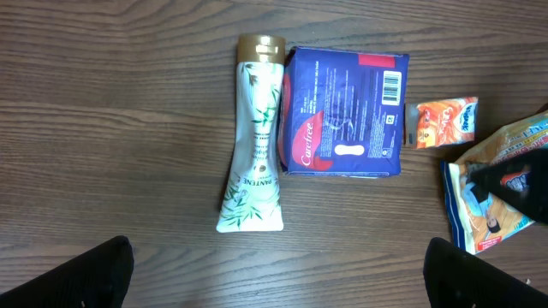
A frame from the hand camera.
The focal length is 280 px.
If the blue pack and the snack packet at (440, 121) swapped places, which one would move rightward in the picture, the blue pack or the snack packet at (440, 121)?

the blue pack

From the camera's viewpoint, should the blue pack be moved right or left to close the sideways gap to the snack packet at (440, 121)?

right

